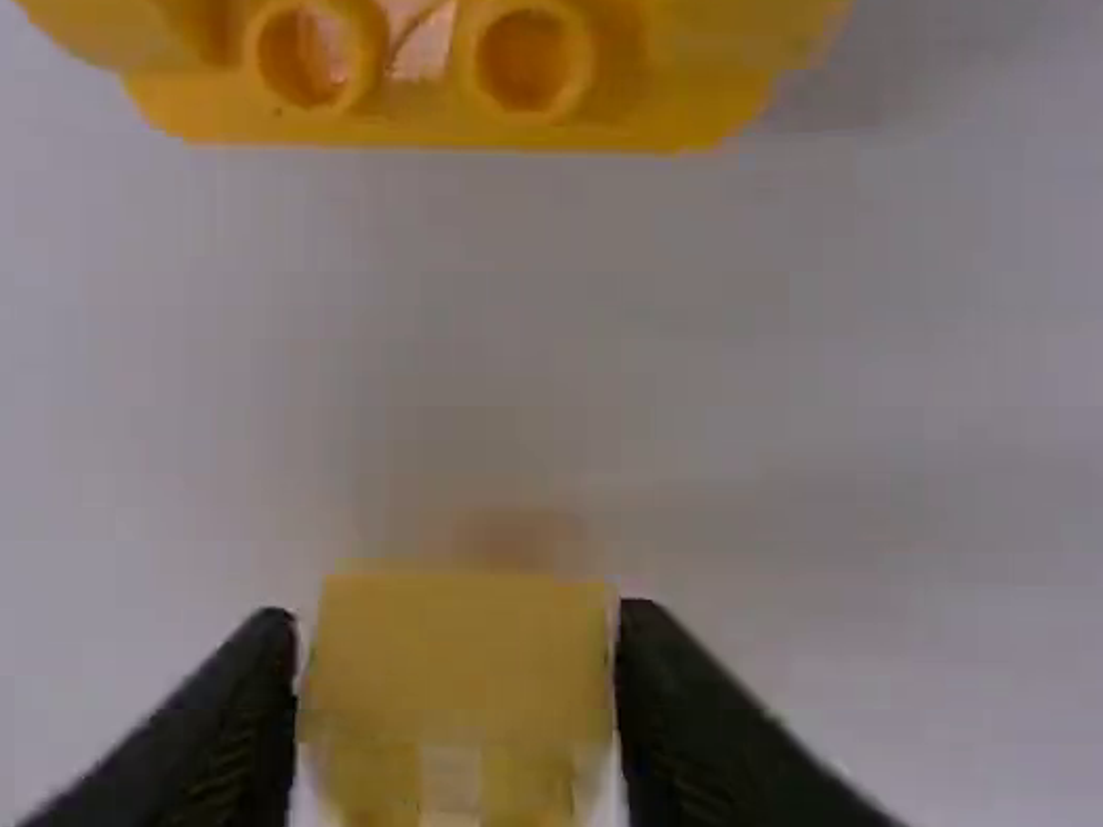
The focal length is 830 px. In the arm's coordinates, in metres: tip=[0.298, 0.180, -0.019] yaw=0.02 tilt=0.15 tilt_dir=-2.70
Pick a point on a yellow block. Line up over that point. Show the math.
Yellow block: at (457, 687)
Going straight down, the gripper lands at: (461, 651)
Gap right in the image ≈ 0.001 m
Gap up in the image ≈ 0.005 m (as if seen from straight overhead; perspective puts the point's pixel below the landing spot)
Image right, in the arm's axes = (cos(yaw), sin(yaw)) = (cos(0.02), sin(0.02)) = (1.000, 0.020)
Image up, in the arm's axes = (-sin(yaw), cos(yaw)) = (-0.020, 1.000)
Move = gap right · image right + gap up · image up = 0.001 · (1.000, 0.020) + 0.005 · (-0.020, 1.000) = (0.001, 0.005) m
Goal = tip + move = (0.298, 0.180) + (0.001, 0.005) = (0.299, 0.185) m
Distance to move = √(0.001² + 0.005²) = 0.005 m
Already lined up (within 0.02 m)? 0.005 < 0.02, so yes
